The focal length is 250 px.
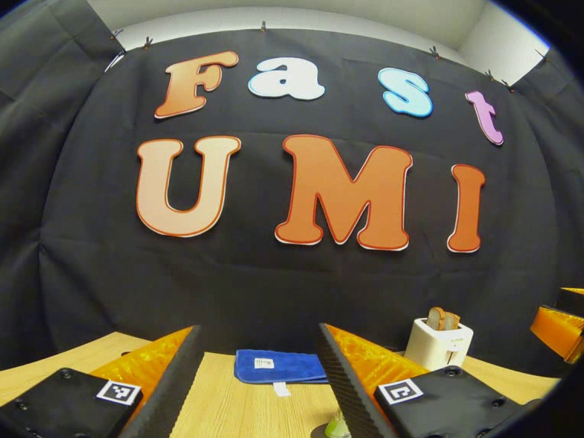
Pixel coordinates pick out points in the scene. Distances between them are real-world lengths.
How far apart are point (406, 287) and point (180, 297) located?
24.33 inches

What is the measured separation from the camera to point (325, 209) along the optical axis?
61.8 centimetres

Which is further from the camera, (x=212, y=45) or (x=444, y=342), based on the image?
(x=212, y=45)

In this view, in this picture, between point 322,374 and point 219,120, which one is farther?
point 219,120

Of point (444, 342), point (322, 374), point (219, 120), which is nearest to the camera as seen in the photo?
point (444, 342)

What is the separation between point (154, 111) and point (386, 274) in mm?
879

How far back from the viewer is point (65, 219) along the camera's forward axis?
19.94 inches

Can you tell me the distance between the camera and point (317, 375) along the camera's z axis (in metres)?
0.492

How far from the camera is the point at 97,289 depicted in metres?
0.543

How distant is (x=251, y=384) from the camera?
47.0 centimetres

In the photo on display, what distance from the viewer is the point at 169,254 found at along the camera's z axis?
597mm

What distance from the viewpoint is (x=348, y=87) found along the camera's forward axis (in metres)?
0.674

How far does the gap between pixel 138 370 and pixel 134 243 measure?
0.633 metres

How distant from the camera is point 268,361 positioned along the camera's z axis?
55.6 cm

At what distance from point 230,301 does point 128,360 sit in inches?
22.15

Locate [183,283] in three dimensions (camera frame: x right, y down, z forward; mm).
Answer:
(-294, 200, 599)

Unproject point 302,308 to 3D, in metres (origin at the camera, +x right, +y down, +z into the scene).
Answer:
(0.033, 0.268, 0.609)

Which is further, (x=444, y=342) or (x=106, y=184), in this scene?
(x=106, y=184)

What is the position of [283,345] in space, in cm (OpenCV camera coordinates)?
(-1.4, 40.3, 60.7)

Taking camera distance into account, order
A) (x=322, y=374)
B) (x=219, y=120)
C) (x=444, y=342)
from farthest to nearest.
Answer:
1. (x=219, y=120)
2. (x=322, y=374)
3. (x=444, y=342)

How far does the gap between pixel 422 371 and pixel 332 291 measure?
54.5 cm

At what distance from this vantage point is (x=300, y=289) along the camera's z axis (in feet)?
2.006

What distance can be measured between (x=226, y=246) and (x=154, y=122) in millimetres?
499
